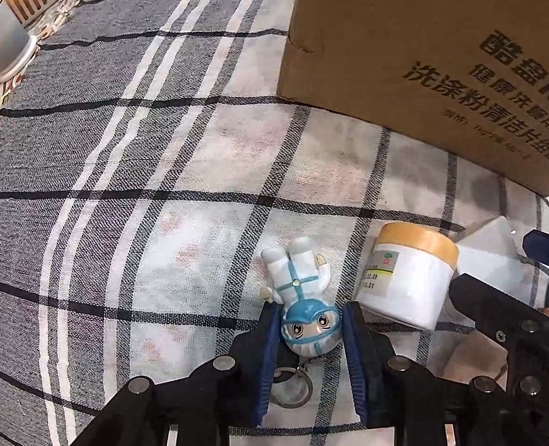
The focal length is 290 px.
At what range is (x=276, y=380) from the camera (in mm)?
120

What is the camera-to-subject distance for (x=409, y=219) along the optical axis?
14.5cm

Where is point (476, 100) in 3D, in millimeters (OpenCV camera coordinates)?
(90, -59, 99)

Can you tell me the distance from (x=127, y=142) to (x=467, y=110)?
176 millimetres

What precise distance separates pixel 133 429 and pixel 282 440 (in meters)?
0.10

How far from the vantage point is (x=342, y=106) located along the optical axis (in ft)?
0.46

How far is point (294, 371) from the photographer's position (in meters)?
0.12

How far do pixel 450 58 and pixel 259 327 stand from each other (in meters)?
0.13

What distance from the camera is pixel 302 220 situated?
139mm

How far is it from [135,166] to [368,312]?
5.58 inches

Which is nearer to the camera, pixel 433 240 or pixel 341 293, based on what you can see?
pixel 433 240

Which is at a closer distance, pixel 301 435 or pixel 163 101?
pixel 301 435

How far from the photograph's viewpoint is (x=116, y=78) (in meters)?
0.14

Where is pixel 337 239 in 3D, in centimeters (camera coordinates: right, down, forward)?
(3.1, 0.8, 13.9)

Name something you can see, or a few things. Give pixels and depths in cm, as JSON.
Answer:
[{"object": "yellow lid", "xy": [419, 241], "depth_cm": 10.7}, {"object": "small white-and-blue figurine keychain", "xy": [296, 277], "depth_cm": 12.3}]

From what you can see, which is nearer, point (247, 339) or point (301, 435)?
point (247, 339)

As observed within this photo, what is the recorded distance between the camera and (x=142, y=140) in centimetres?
13.9

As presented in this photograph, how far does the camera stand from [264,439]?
0.12 m
